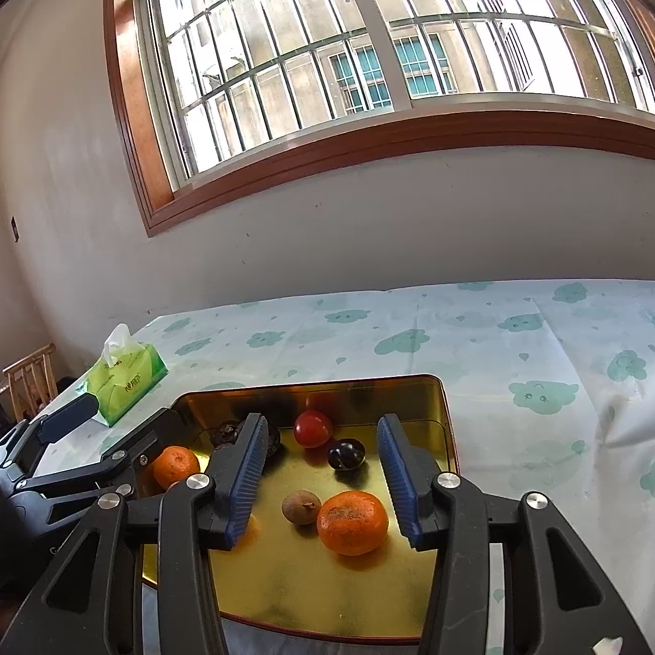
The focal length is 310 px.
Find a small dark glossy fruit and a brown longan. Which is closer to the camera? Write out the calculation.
Small dark glossy fruit: pixel (347, 453), depth ≈ 21.1 cm
Brown longan: pixel (302, 507), depth ≈ 17.8 cm
Depths: 17.8 < 21.1
Answer: brown longan
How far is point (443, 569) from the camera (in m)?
0.046
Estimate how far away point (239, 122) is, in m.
0.751
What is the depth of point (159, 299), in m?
0.941
